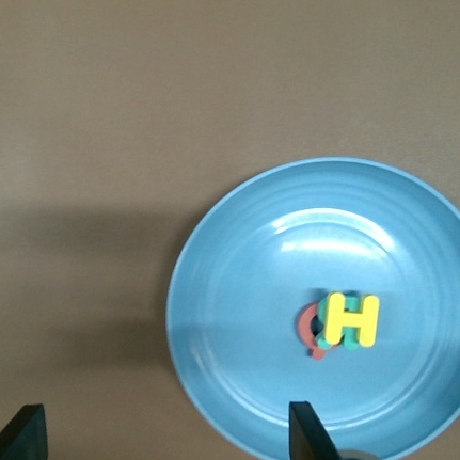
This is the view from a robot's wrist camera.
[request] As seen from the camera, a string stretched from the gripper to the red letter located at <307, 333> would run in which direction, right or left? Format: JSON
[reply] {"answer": "right"}
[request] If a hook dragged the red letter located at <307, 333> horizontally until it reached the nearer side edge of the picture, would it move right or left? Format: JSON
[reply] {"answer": "right"}
